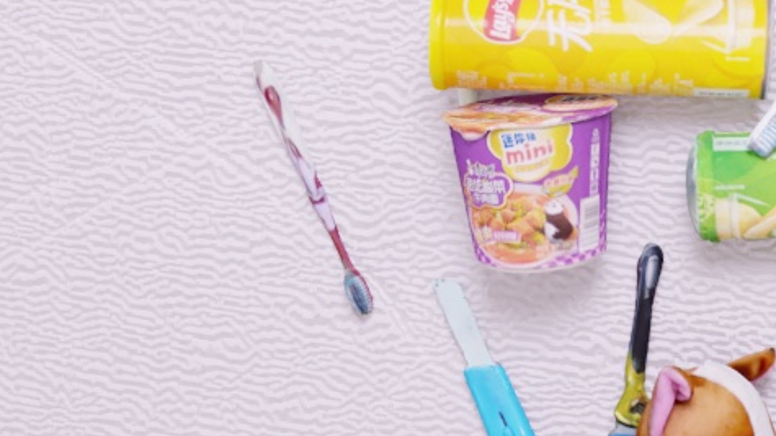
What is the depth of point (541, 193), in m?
0.90
